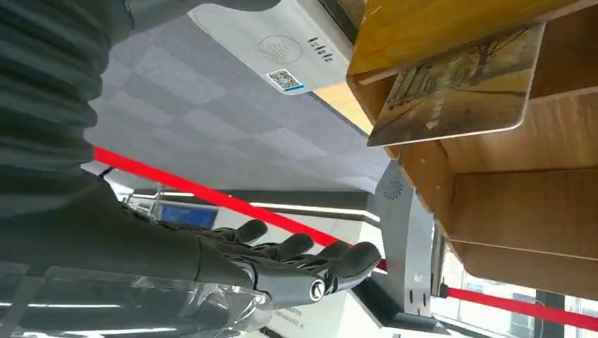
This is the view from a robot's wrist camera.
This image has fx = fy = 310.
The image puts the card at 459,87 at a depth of four inches.
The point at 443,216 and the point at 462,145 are two inches apart.
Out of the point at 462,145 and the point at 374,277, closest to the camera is the point at 462,145.
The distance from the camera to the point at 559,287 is seven inches.
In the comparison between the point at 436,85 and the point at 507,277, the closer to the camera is the point at 436,85.
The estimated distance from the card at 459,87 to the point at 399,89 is one inch.
